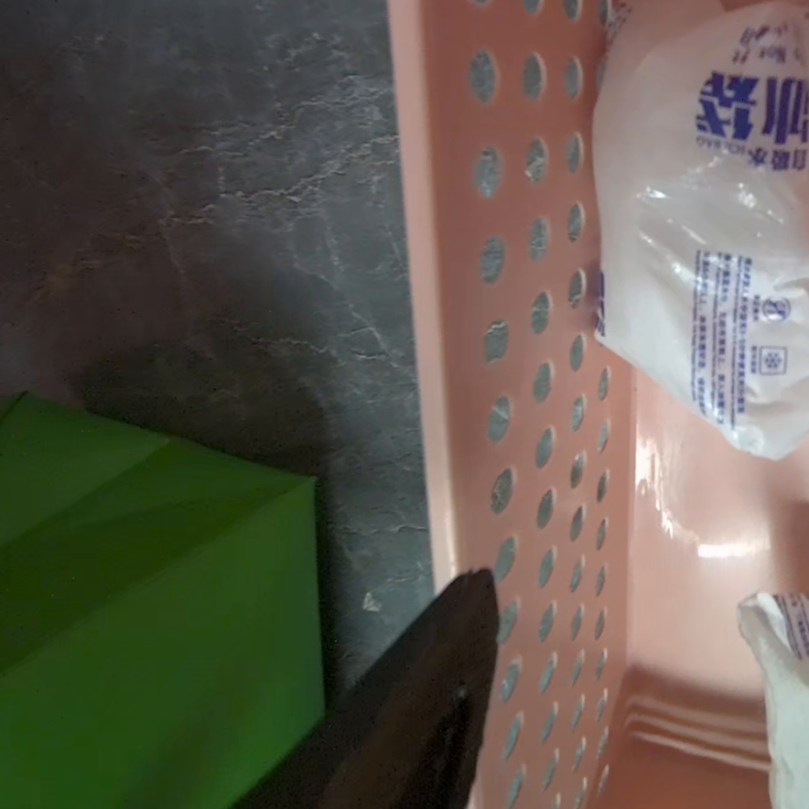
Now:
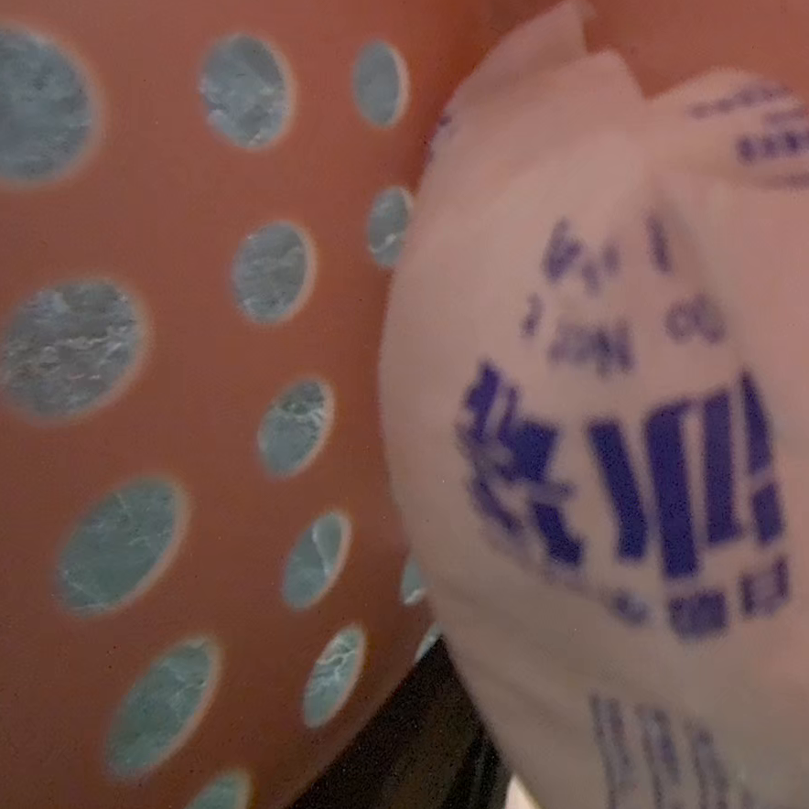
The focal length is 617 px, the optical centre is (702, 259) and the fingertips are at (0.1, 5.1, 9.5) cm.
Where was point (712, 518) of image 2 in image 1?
[792, 124]
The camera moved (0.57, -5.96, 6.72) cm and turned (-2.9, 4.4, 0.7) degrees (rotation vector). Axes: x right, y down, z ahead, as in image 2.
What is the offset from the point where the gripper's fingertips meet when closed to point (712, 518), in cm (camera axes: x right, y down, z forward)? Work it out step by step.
In image 1: (792, 124)
Lens distortion: small, but non-square pixels can throw off triangulation
Depth: about 5.6 cm
Right of the camera: about 0.1 cm
Down from the camera: about 2.2 cm
From the fingertips = (right, down, depth) - fingertips = (0.1, 2.2, 5.6) - (0.1, 5.1, 9.5) = (0.0, -2.9, -3.9) cm
Between the fingers? no
